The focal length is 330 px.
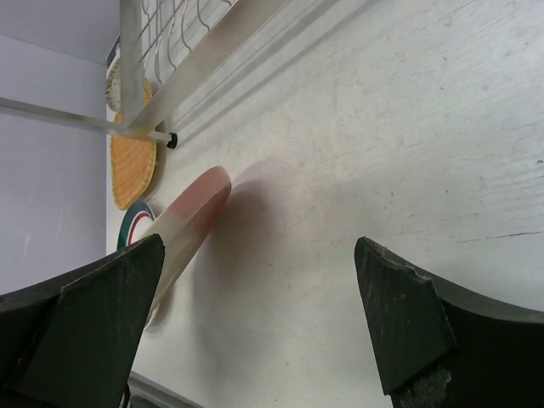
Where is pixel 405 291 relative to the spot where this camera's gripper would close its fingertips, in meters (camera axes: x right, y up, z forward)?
(0.045, -0.007, -0.054)

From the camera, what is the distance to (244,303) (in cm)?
33.6

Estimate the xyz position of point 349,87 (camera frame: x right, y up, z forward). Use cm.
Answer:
(5.8, 9.2, 25.0)

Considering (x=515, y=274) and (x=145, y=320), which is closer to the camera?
(x=145, y=320)

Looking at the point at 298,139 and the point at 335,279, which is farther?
the point at 298,139

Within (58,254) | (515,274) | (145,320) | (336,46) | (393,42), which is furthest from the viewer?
(58,254)

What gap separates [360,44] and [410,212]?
130 millimetres

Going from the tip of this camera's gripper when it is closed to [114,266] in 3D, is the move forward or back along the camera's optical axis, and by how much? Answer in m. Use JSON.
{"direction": "back", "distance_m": 0.044}

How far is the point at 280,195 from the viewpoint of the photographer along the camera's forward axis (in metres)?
0.303

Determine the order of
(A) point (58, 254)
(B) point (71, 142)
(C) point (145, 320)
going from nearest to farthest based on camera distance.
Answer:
(C) point (145, 320)
(A) point (58, 254)
(B) point (71, 142)

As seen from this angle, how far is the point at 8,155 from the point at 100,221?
0.224 metres

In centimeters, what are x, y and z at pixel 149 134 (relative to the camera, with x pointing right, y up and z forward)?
(-17.0, 10.3, 45.9)

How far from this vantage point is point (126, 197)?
0.583 meters

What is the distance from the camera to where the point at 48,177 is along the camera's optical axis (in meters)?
0.729

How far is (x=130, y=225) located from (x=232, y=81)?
32.0cm

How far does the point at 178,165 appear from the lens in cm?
47.1

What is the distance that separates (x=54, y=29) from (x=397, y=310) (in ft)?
3.013

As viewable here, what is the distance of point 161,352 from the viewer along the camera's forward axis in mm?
487

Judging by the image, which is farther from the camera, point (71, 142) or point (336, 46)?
point (71, 142)

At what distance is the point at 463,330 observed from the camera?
0.067m

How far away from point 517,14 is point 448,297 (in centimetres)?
17.3

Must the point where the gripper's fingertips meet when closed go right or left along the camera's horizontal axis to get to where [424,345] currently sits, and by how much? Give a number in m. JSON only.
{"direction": "right", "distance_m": 0.045}

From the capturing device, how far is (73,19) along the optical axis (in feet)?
2.330

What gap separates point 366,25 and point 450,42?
0.068 meters

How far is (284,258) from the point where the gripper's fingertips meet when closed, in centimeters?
14.8

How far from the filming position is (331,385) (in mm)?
247

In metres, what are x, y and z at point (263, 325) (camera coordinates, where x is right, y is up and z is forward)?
(-0.008, -0.109, 0.311)
